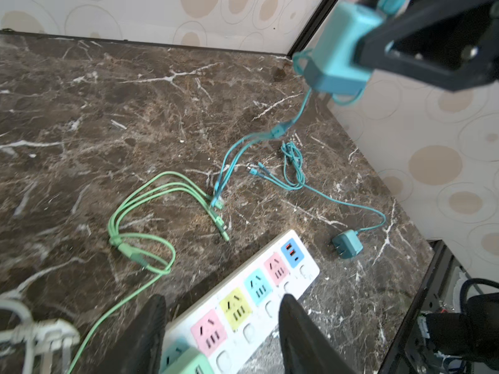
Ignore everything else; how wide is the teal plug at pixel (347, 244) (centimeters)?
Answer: Just about 4.8 cm.
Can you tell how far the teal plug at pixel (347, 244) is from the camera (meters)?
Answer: Approximately 0.393 m.
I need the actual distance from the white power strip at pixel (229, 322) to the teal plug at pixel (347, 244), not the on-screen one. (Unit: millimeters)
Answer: roughly 275 mm
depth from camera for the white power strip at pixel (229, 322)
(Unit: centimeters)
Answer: Estimated at 24.7 cm.
